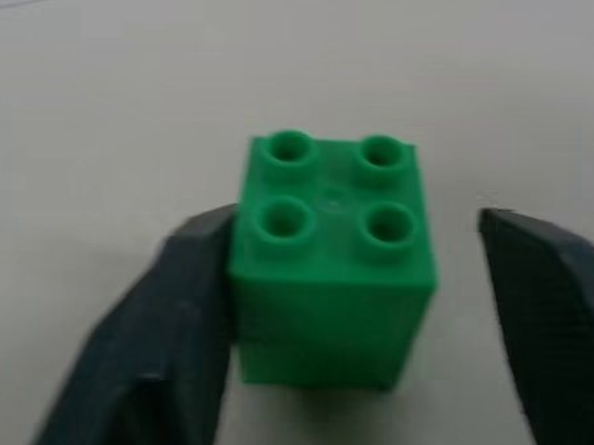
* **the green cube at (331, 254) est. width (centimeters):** 3
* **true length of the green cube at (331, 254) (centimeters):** 5
